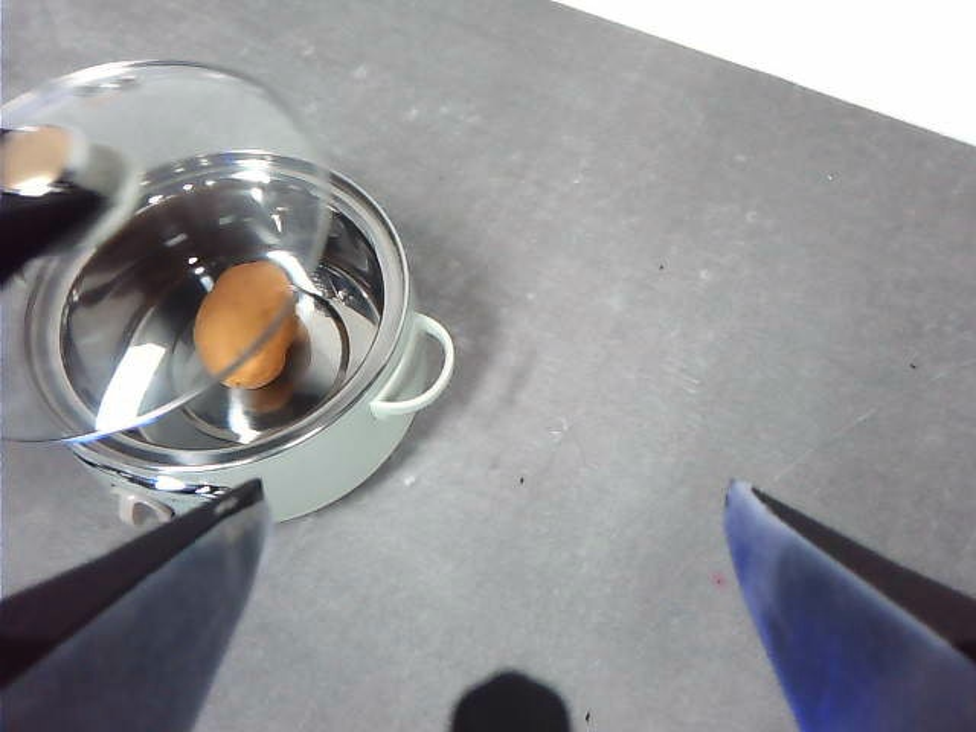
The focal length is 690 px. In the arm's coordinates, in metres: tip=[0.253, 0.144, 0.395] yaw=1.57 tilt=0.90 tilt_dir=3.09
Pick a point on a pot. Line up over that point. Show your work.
Pot: at (356, 456)
Spot straight below the gripper: (456, 687)
Offset right in the image ≈ -0.073 m
Offset up in the image ≈ 0.130 m
Image right, in the arm's axes = (cos(yaw), sin(yaw)) = (cos(1.57), sin(1.57)) = (0.001, 1.000)
Image up, in the arm's axes = (-sin(yaw), cos(yaw)) = (-1.000, 0.001)
Move = offset right × image right + offset up × image up = -0.073 × (0.001, 1.000) + 0.130 × (-1.000, 0.001) = (-0.130, -0.073) m
Target = tip + move = (0.253, 0.144) + (-0.130, -0.073) = (0.123, 0.071) m
Length of the move = √((-0.130)² + (-0.073)²) = 0.149 m
Lined up already (within 0.02 m)? 0.149 ≥ 0.02, so no
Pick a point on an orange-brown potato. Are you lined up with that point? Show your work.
Orange-brown potato: at (244, 324)
Spot straight below the gripper: (456, 687)
Offset right in the image ≈ -0.152 m
Offset up in the image ≈ 0.208 m
Image right, in the arm's axes = (cos(yaw), sin(yaw)) = (cos(1.57), sin(1.57)) = (0.001, 1.000)
Image up, in the arm's axes = (-sin(yaw), cos(yaw)) = (-1.000, 0.001)
Move = offset right × image right + offset up × image up = -0.152 × (0.001, 1.000) + 0.208 × (-1.000, 0.001) = (-0.208, -0.152) m
Target = tip + move = (0.253, 0.144) + (-0.208, -0.152) = (0.045, -0.008) m
Length of the move = √((-0.208)² + (-0.152)²) = 0.258 m
Lined up (within 0.02 m)? 0.258 ≥ 0.02, so no
